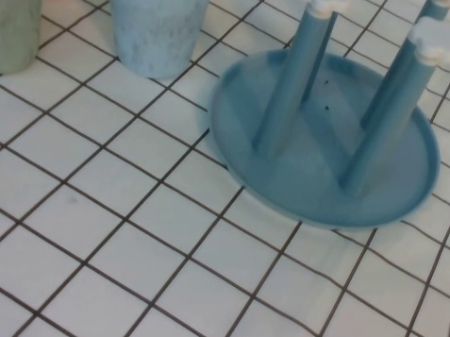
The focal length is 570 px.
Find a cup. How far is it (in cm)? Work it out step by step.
Location: (160, 1)
Edge pixels: (113, 21), (202, 21)
Size in the image = 202 - 113 = 89 px
Real size ≈ 6.3 cm
Distance = focal length * real size / size in the image = 570 * 6.3 / 89 = 40.3 cm
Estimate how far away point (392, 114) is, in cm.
35.7
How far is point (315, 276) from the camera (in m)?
0.372
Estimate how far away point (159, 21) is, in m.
0.394
